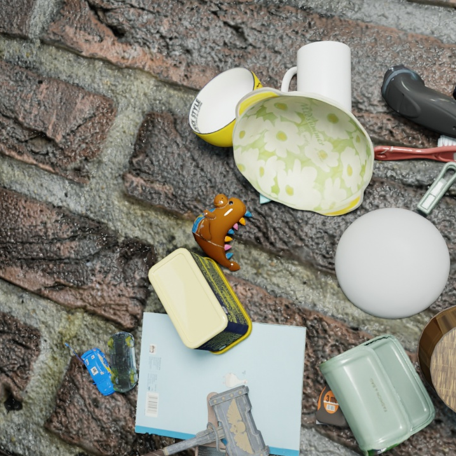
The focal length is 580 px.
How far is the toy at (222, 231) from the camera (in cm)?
85.1
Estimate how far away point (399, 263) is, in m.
0.746
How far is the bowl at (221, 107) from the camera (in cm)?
83.8
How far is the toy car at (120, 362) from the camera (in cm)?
88.7
